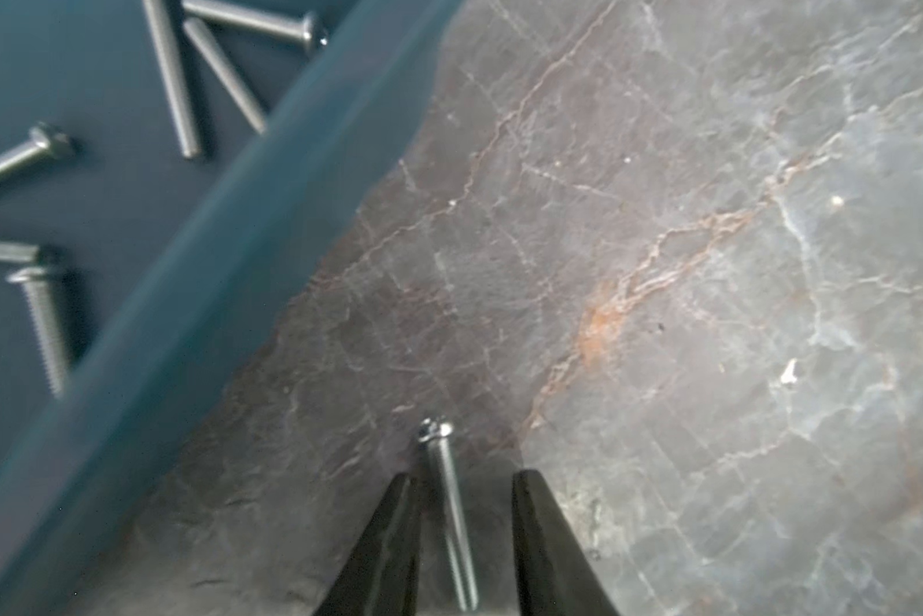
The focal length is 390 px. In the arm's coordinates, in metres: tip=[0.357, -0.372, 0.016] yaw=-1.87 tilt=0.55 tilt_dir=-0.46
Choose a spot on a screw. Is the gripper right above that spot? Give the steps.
Screw: pixel (48, 144)
Going straight down, the gripper lands at: (459, 493)
Offset right in the picture ≈ -0.092 m
Offset up in the picture ≈ 0.077 m
Picture right, in the arm's axes = (cos(yaw), sin(yaw)) = (cos(-1.87), sin(-1.87)) = (-0.295, -0.956)
Picture up, in the arm's axes = (-sin(yaw), cos(yaw)) = (0.956, -0.295)
Move = offset right * picture right + offset up * picture up = -0.092 * (-0.295, -0.956) + 0.077 * (0.956, -0.295) = (0.101, 0.065) m
Goal = tip + move = (0.357, -0.372) + (0.101, 0.065) = (0.458, -0.307) m
Distance to move = sqrt(0.101^2 + 0.065^2) = 0.120 m
Lined up (within 0.02 m)? 0.120 >= 0.02, so no
